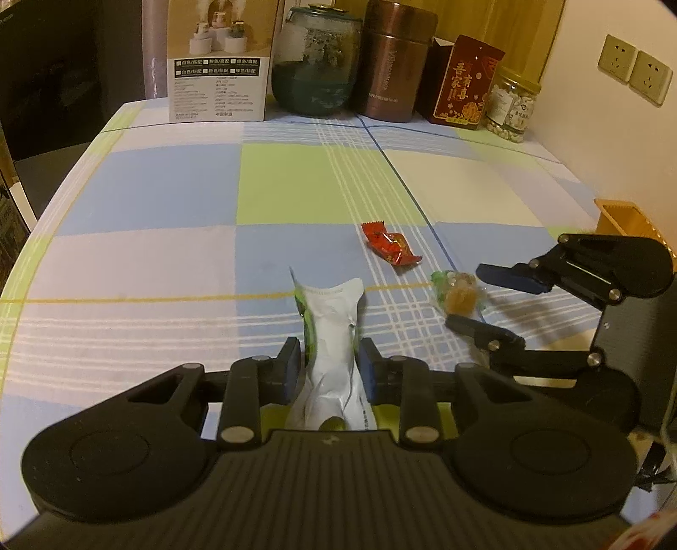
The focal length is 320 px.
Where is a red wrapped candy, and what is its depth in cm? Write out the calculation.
Pixel: (391, 248)
Opposite edges: (361, 224), (416, 264)
Size in the image = sqrt((416 - 361)^2 + (264 - 224)^2) = 68 px
True size ≈ 5.4 cm
Distance from the camera = focal length * true size / size in the image = 320 * 5.4 / 68 = 25.4 cm
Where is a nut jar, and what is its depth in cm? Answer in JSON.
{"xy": [509, 108], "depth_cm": 47.8}
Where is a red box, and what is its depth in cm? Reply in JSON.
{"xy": [463, 82], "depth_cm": 42.9}
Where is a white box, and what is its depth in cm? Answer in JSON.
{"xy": [220, 59], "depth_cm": 31.1}
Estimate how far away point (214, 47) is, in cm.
29.6
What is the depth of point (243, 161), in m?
0.314
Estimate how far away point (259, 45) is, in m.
0.309
